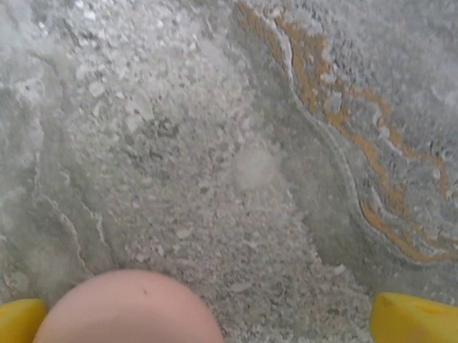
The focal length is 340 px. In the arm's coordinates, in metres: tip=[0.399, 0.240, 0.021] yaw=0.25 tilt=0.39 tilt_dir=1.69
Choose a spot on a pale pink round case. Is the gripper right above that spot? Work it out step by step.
Pale pink round case: pixel (126, 334)
Spot straight below the gripper: (209, 312)
Error right in the picture ≈ -0.020 m
Error up in the picture ≈ 0.003 m
Picture right, in the arm's axes = (cos(yaw), sin(yaw)) = (cos(0.25), sin(0.25)) = (0.969, 0.247)
Picture up, in the arm's axes = (-sin(yaw), cos(yaw)) = (-0.247, 0.969)
Move = error right * picture right + error up * picture up = -0.020 * (0.969, 0.247) + 0.003 * (-0.247, 0.969) = (-0.020, -0.002) m
Target = tip + move = (0.399, 0.240) + (-0.020, -0.002) = (0.379, 0.238) m
Length of the move = sqrt((-0.020)^2 + (-0.002)^2) = 0.02010 m
Lined up (within 0.02 m)? 0.02010 >= 0.02, so no
